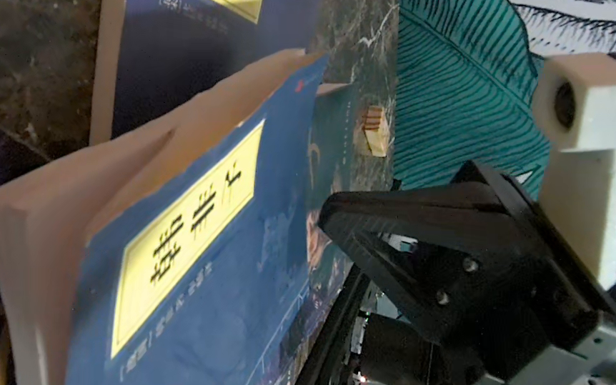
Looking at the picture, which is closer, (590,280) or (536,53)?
(590,280)

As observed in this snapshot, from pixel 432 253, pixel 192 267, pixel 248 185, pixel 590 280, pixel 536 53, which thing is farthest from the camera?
pixel 536 53

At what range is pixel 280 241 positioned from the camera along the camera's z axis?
23.3 cm

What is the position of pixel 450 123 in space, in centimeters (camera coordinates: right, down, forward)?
(18.7, -9.6, 78.0)

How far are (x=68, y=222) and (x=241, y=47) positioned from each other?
0.162 meters

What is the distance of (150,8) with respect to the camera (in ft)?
0.520

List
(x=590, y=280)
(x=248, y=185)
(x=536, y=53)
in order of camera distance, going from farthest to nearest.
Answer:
(x=536, y=53), (x=590, y=280), (x=248, y=185)

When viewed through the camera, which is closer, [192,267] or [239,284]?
[192,267]

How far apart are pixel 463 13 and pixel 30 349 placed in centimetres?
72.4

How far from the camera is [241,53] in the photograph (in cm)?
23.4

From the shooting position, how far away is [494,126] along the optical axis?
2.514 ft

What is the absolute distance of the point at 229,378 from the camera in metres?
0.193

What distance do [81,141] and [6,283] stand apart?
0.074 metres

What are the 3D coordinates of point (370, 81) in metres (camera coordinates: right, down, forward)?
(0.060, -0.113, 0.557)

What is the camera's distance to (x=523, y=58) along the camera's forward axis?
0.723 m

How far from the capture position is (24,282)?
0.273 ft

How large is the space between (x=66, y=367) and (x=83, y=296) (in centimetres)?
1.5

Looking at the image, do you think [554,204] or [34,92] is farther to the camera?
[554,204]

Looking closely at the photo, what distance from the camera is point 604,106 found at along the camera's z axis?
0.218 m

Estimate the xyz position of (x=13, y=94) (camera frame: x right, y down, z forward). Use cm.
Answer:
(-8.3, -2.5, 11.9)

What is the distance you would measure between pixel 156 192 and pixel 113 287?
22 millimetres

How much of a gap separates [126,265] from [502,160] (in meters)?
0.740

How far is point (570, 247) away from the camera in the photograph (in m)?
0.261
